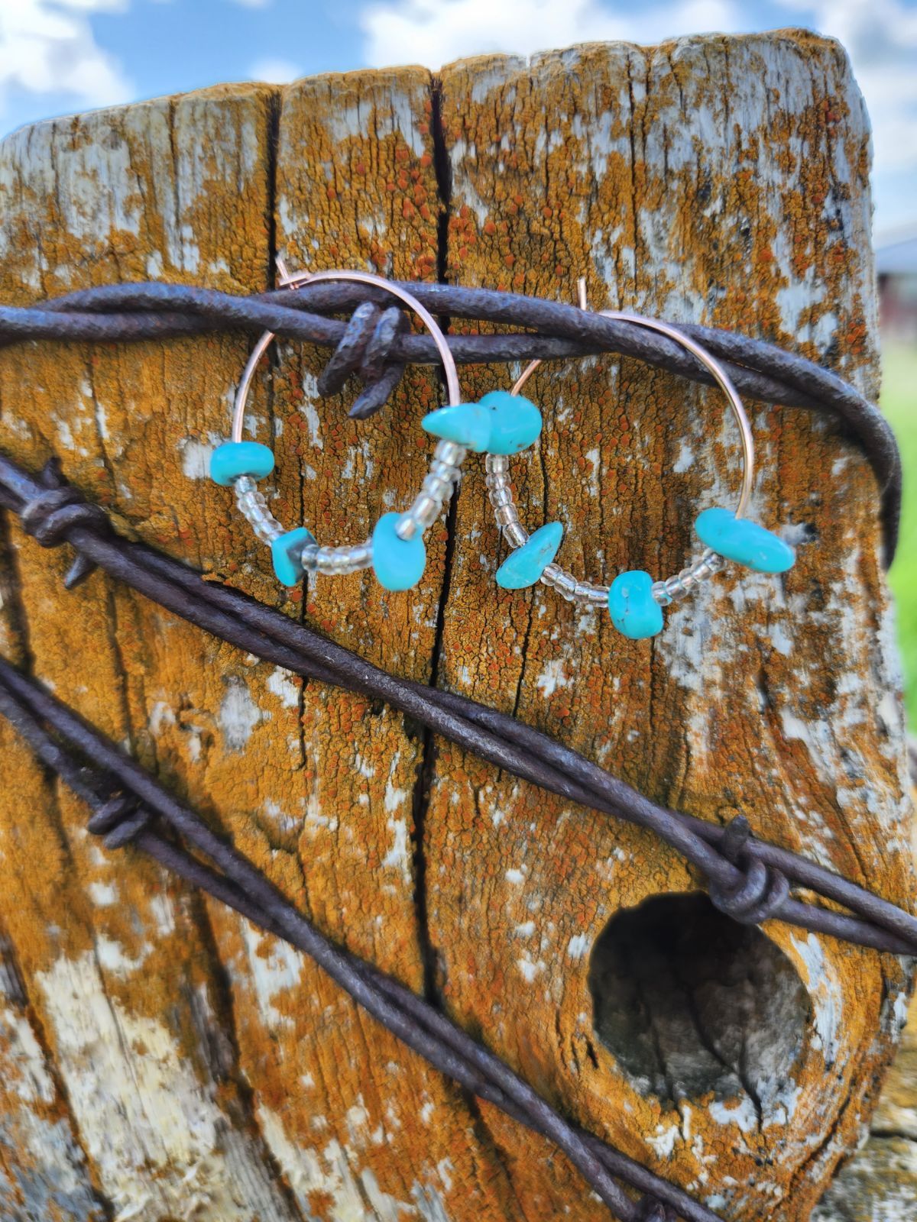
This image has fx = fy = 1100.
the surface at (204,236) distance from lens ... 10.7 centimetres
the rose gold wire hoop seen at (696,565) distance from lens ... 10.6 centimetres
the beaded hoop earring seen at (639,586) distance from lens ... 10.6 centimetres
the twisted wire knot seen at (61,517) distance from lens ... 10.8 centimetres
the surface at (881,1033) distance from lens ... 12.1 centimetres
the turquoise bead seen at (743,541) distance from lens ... 10.1 centimetres
